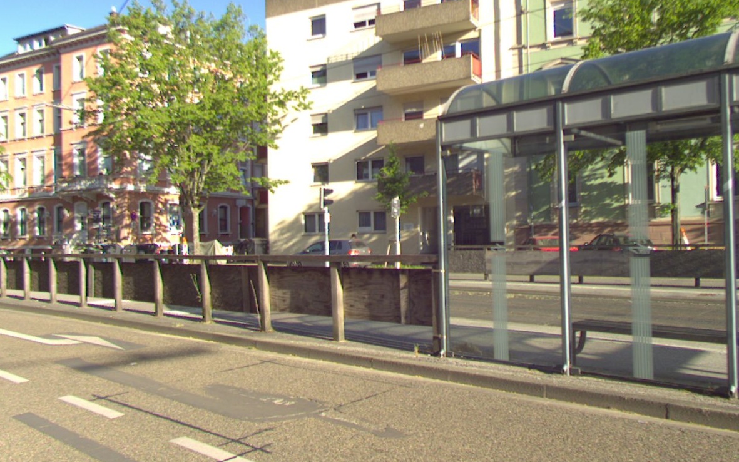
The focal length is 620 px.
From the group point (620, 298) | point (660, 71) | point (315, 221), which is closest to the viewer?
point (660, 71)

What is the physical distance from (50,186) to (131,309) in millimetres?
41137

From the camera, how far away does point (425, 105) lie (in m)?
32.5

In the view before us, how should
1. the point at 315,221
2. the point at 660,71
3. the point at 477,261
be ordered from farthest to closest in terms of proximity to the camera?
the point at 315,221
the point at 477,261
the point at 660,71

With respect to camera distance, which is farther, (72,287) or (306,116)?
(306,116)

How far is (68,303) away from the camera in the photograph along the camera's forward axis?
13.2 metres

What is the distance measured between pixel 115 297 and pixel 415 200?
63.0 feet

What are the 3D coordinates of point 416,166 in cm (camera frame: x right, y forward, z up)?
(266, 3502, 349)

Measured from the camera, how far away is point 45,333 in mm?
9568

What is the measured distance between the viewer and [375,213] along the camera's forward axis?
34.4m

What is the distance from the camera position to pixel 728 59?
4798 millimetres

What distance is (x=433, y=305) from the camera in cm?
680

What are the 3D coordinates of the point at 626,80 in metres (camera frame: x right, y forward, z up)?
(2.22, 5.34, 1.26)

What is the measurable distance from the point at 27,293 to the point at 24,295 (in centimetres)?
146

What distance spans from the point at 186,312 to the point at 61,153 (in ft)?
136

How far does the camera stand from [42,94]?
4782 centimetres

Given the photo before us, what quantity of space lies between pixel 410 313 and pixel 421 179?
24394mm

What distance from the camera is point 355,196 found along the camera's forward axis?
113 feet

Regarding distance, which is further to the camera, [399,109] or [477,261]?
[399,109]

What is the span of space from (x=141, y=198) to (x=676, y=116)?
41717 mm

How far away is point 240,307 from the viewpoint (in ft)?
30.0

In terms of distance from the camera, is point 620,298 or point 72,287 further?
point 620,298

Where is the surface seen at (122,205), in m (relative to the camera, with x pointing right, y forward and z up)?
(-16.67, 42.52, 1.72)
